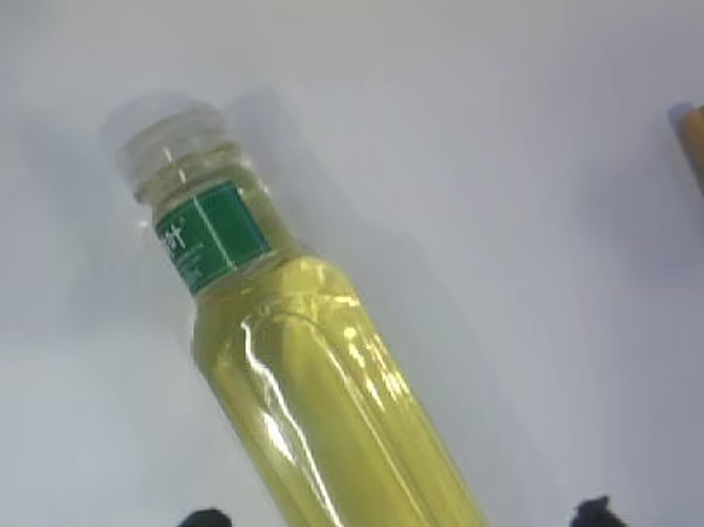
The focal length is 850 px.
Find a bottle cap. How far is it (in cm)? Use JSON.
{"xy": [158, 128], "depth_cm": 29.6}
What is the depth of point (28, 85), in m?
0.328
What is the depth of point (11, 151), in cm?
32.8
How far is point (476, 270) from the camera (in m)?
0.339
